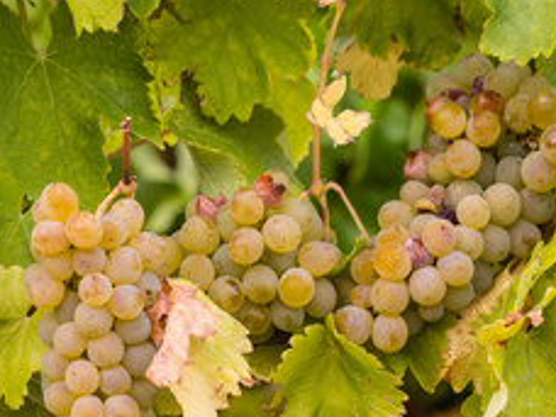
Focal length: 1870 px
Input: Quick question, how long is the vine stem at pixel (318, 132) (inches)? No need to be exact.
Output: 4 inches
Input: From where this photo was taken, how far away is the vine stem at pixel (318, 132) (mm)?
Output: 821 millimetres
